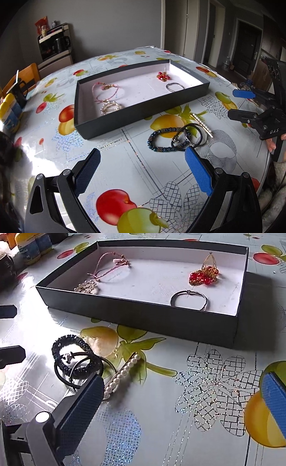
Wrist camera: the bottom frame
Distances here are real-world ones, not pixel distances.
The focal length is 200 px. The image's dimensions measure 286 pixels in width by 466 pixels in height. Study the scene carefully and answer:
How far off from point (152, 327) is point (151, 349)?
0.079 feet

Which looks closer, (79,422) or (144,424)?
(79,422)

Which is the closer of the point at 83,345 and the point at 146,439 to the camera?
the point at 146,439

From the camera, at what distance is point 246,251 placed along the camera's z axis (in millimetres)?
230

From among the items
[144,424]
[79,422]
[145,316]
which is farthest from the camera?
[145,316]

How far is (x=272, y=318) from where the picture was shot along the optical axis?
18.8 cm

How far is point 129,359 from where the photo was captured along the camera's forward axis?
19.0 centimetres

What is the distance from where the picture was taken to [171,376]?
17.4 centimetres

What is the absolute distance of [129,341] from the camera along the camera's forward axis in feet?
0.698

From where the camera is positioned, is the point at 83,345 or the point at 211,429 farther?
the point at 83,345

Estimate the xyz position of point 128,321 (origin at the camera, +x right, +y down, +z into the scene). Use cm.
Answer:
(-1.7, -3.1, 21.9)

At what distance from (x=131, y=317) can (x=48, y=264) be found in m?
0.389

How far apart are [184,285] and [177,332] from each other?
3.78 inches

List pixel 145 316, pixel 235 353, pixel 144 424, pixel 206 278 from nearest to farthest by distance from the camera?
pixel 144 424 → pixel 235 353 → pixel 145 316 → pixel 206 278

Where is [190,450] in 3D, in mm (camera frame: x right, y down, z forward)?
(31, 75, 129)

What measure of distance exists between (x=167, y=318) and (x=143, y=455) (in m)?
0.123

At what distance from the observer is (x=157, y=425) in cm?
14.8

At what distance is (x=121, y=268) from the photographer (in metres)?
0.326

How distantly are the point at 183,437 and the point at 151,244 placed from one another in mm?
300

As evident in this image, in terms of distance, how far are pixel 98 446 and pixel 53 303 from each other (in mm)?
219

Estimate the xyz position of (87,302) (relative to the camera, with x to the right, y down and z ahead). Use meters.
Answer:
(-0.070, -0.054, 0.230)

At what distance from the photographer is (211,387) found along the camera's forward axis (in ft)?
0.517

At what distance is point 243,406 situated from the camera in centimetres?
13.9
